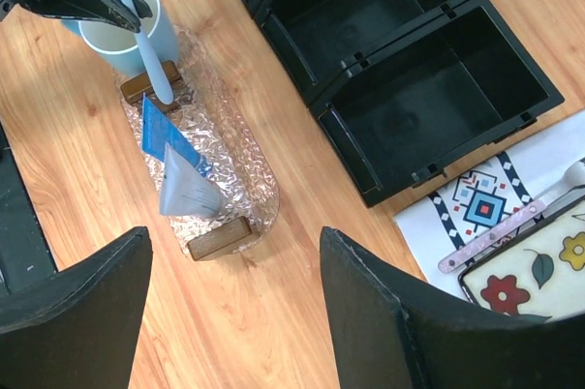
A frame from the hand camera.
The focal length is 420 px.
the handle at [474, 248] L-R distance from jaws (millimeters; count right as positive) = +239
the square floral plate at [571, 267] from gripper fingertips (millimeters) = 401
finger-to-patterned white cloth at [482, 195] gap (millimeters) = 368
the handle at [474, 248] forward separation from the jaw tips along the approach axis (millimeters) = 132
